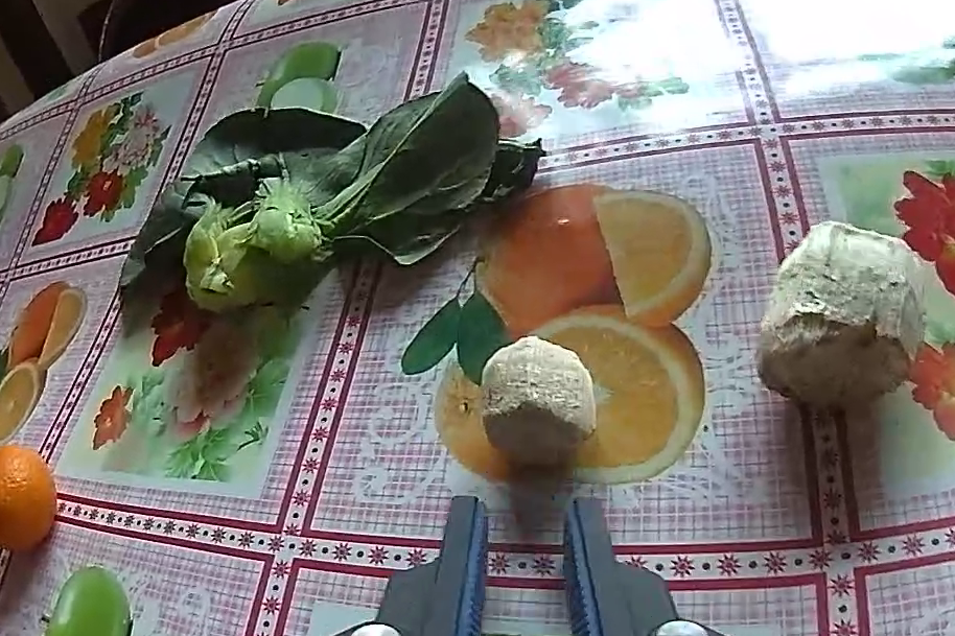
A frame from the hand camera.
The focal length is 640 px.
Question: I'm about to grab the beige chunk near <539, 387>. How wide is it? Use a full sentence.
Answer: The true width of the beige chunk near <539, 387> is 2.4 centimetres.

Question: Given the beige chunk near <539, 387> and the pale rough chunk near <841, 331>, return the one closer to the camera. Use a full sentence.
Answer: Between the beige chunk near <539, 387> and the pale rough chunk near <841, 331>, the one more in the foreground is the pale rough chunk.

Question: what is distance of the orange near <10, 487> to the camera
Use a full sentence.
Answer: The orange near <10, 487> is at a depth of 14.8 centimetres.

